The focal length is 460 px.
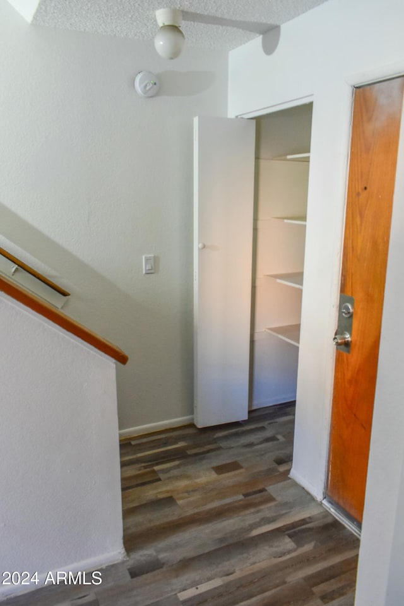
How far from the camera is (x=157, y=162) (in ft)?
8.81

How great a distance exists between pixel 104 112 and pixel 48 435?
5.65ft

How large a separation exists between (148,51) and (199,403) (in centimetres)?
208

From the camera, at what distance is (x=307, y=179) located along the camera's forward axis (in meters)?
3.15

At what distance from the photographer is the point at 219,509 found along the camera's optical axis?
7.37ft

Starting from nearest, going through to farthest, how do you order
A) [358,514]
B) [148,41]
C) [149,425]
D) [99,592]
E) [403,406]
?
1. [403,406]
2. [99,592]
3. [358,514]
4. [148,41]
5. [149,425]

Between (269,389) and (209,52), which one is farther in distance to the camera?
(269,389)

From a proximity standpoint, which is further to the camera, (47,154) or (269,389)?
(269,389)

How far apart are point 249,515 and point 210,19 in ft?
7.81

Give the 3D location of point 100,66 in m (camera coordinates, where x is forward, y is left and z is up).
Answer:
(2.43, 0.54, 1.25)

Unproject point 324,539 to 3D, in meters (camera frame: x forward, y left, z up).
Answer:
(2.06, -0.55, -1.06)

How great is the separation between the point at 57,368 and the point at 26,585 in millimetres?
874

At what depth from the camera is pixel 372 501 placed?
1.24m

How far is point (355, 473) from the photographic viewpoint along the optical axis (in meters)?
2.10

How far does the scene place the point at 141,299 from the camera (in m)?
2.80

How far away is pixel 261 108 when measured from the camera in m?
2.50

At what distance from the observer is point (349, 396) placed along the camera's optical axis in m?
2.08

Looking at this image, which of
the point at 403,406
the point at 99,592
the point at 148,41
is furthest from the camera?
the point at 148,41

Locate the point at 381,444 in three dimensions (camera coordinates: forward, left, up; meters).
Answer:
(1.19, -0.47, -0.37)

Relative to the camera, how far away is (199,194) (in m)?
2.65

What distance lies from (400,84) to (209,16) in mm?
995

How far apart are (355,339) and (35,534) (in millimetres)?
1510

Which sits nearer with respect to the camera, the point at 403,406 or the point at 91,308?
the point at 403,406
